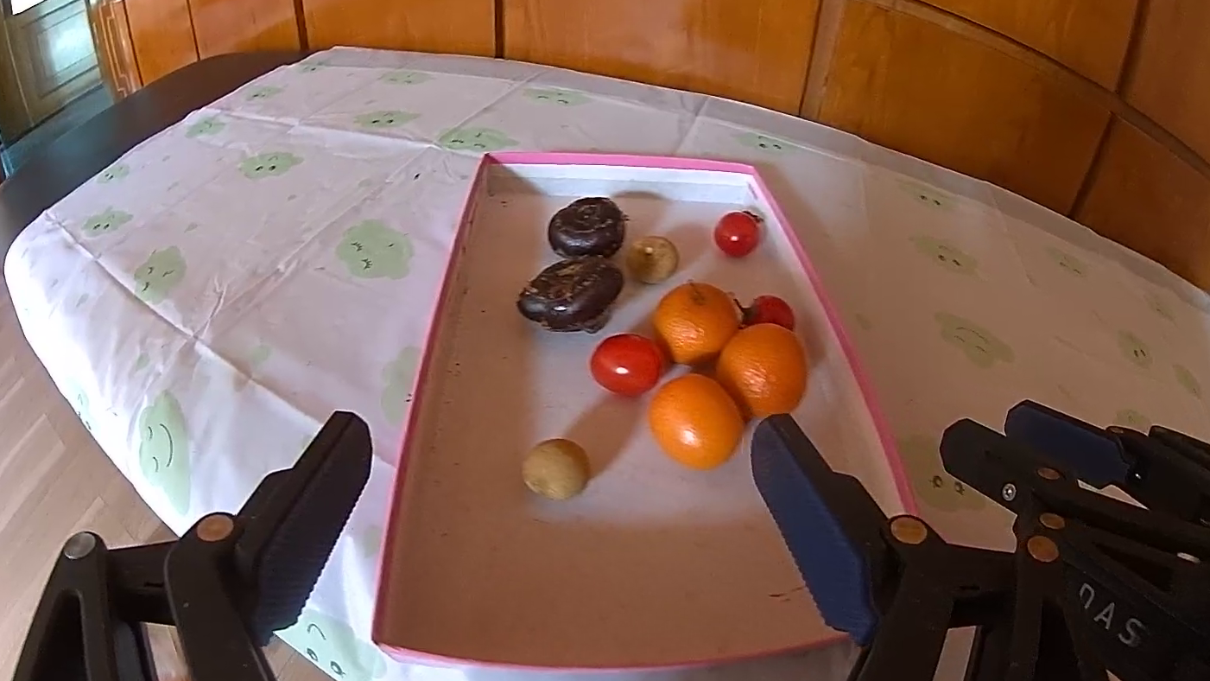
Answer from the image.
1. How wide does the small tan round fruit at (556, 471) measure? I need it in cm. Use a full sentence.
A grasp on the small tan round fruit at (556, 471) requires a jaw opening of about 2.5 centimetres.
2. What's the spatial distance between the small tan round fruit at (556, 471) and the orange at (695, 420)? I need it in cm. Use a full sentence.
The vector from the small tan round fruit at (556, 471) to the orange at (695, 420) has a length of 5.5 centimetres.
